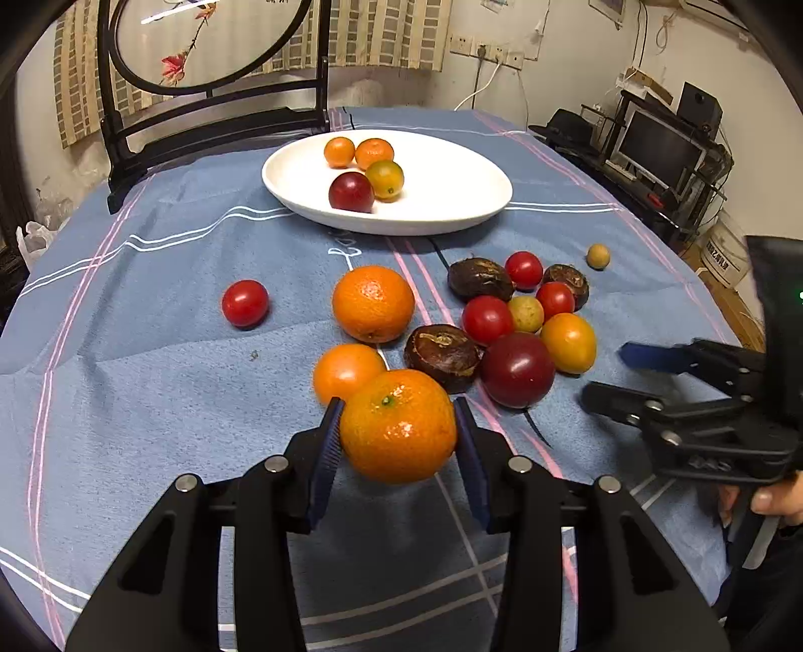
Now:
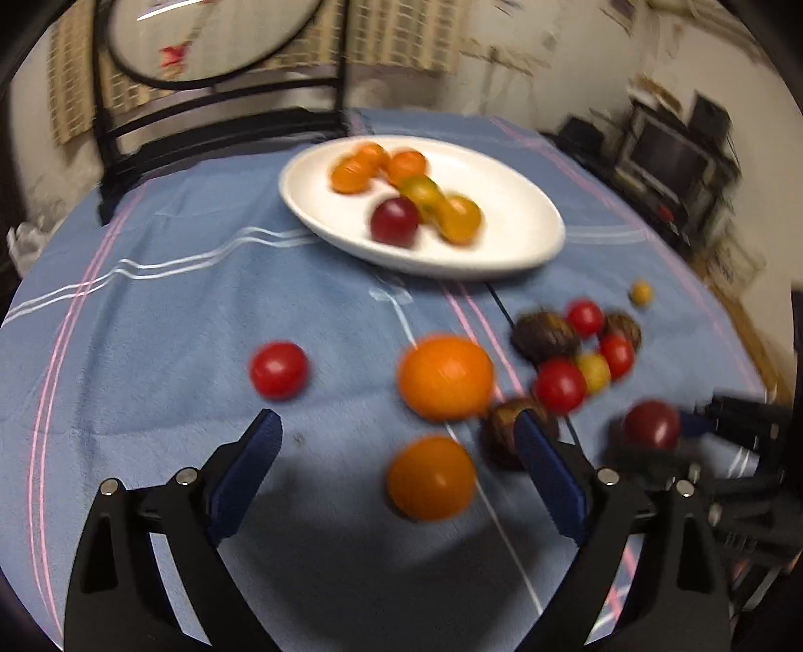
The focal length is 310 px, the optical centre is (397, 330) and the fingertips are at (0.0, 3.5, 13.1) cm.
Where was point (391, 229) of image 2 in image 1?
[345, 198]
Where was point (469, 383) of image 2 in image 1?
[386, 301]
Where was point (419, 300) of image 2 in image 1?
[367, 253]
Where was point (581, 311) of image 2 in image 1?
[520, 262]
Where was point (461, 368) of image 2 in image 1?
[378, 288]
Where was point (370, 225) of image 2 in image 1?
[329, 196]
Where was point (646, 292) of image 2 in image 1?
[602, 253]
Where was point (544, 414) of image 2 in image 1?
[464, 339]
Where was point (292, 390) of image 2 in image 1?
[254, 320]
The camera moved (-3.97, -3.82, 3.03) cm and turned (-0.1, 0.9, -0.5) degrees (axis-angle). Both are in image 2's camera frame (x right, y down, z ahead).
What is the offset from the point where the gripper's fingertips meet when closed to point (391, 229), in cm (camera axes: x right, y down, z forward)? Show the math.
Same point in image 1: (345, 198)
Lens distortion: too large to triangulate
Depth by eye ≈ 19.8 cm
Right of the camera ≈ -0.4 cm
Down from the camera ≈ -6.7 cm
From the fingertips = (right, down, depth) − fingertips = (-0.4, -6.7, 19.8) − (0.0, 3.5, 13.1) = (-0.4, -10.2, 6.7) cm
Between the fingers? no
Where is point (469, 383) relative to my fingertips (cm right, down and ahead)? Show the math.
Same point in image 1: (386, 301)
Lens distortion: small
Corrected for the turn = (386, 301) rotated by (0.1, -0.9, 0.5) degrees = (381, 300)
Shift in x = 381 − 469 = -88 px
Pixels from centre = 381 − 397 = -16 px
Depth = (focal length × move right − pixels from centre × move ahead) ÷ shift = (310 × (-3.97) − (-16) × 3.03) ÷ (-88) = (-1230.7 − (-48.48)) ÷ (-88) = -1182.22 ÷ (-88) = 13.4 cm
Right of the camera = (x − centre x) × depth ÷ focal length = (469 − 397) × 13.4 ÷ 310 = 3.1 cm
Down from the camera = (y − centre y) × depth ÷ focal length = (383 − 330) × 13.4 ÷ 310 = 2.3 cm
From the fingertips = (right, down, depth) − fingertips = (3.1, 2.3, 13.4) − (0.0, 3.5, 13.1) = (3.1, -1.2, 0.3) cm
Between the fingers? maybe
